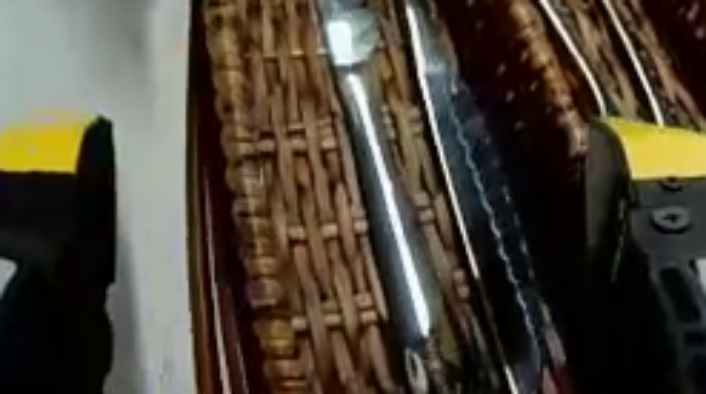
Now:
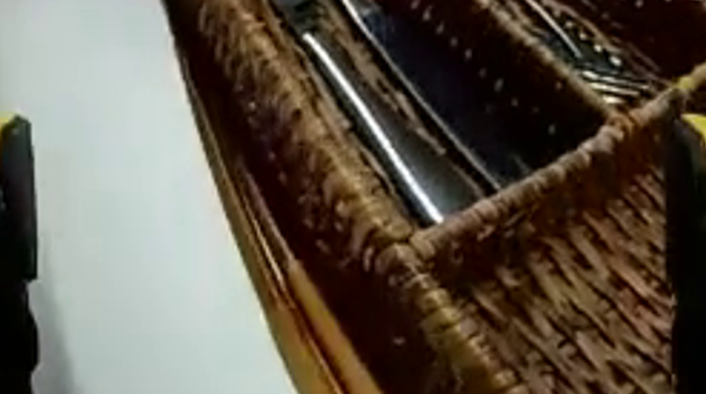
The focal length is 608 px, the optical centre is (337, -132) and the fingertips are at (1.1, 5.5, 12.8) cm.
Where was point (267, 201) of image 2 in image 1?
[238, 318]
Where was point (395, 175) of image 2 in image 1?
[398, 316]
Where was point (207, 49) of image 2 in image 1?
[221, 80]
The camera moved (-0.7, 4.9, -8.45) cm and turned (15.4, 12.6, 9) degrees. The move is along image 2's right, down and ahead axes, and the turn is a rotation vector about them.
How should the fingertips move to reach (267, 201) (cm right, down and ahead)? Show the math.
Match in image 1: (238, 318)
Lens distortion: too large to triangulate
Depth: about 17.1 cm
Right of the camera: about -2.3 cm
Down from the camera: about 10.6 cm
Offset = (right, down, depth) - fingertips = (-2.3, 10.6, 17.1) - (1.1, 5.5, 12.8) = (-3.4, 5.1, 4.3) cm
Is that point where the fingertips would close? no
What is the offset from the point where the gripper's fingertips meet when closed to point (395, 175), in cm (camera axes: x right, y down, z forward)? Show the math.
Match in image 1: (398, 316)
Lens distortion: too large to triangulate
Depth: about 18.3 cm
Right of the camera: about 1.9 cm
Down from the camera: about 10.3 cm
Offset = (right, down, depth) - fingertips = (1.9, 10.3, 18.3) - (1.1, 5.5, 12.8) = (0.8, 4.8, 5.5) cm
Is that point where the fingertips would close? no
